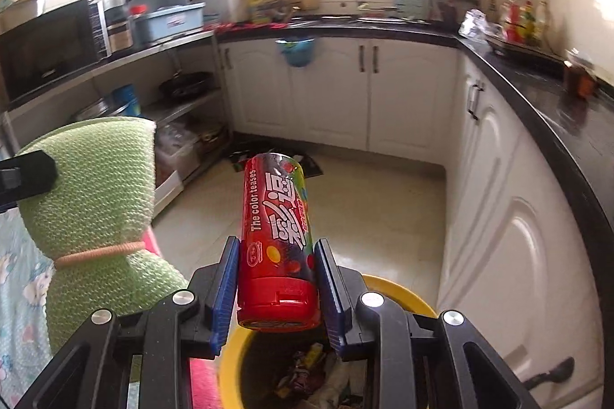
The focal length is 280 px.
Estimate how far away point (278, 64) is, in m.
1.343
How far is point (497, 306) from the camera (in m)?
0.267
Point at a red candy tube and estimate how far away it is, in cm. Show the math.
Position in the image: (278, 229)
Opposite edges: (241, 242), (311, 242)
Size in the image = 311 − 241 = 70 px
Actual size ≈ 3.0 cm
Distance from the camera = focal length × actual size / size in the image = 280 × 3.0 / 70 = 12.0 cm
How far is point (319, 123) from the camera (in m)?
1.447
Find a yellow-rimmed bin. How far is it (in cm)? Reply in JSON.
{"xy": [235, 400], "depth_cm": 22.4}
